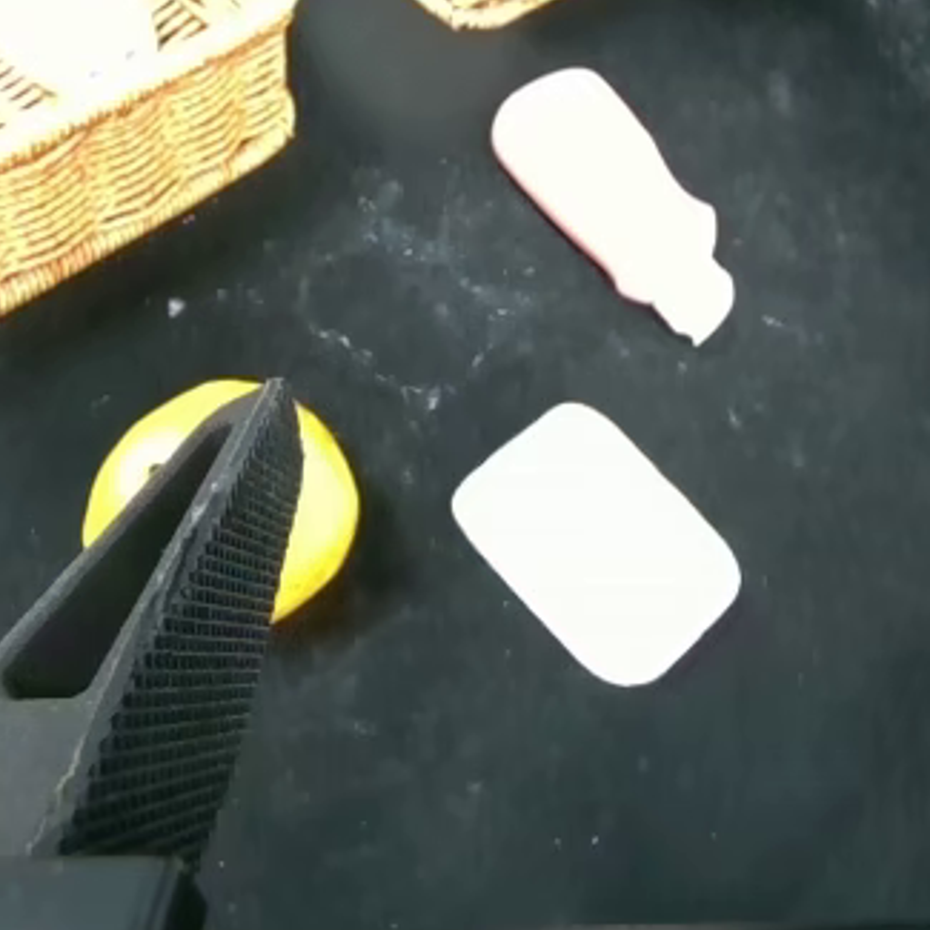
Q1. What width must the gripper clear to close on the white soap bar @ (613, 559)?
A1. It's about 0.087 m across.

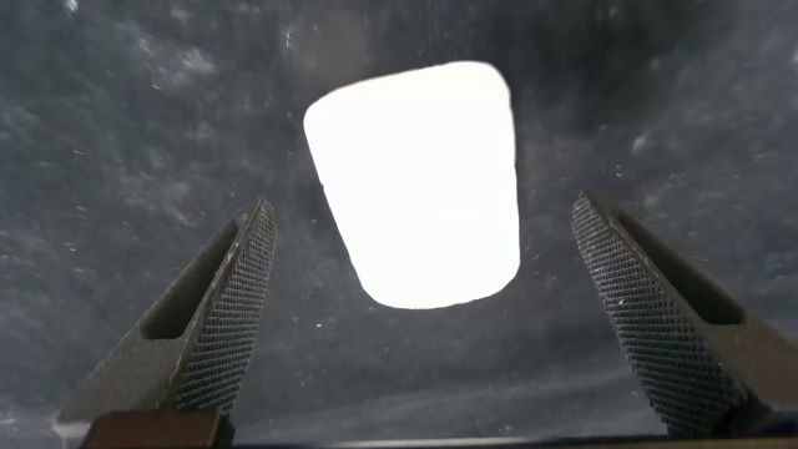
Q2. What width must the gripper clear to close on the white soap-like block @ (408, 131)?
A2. It's about 0.061 m across.

